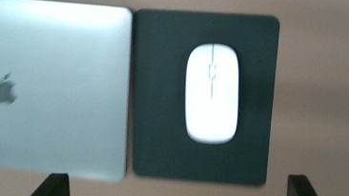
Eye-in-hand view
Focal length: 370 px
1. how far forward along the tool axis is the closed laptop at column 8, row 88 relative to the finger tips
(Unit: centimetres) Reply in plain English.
About 27.2 cm, forward only.
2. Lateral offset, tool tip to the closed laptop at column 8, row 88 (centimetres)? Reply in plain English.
From here, 21.9 cm left.
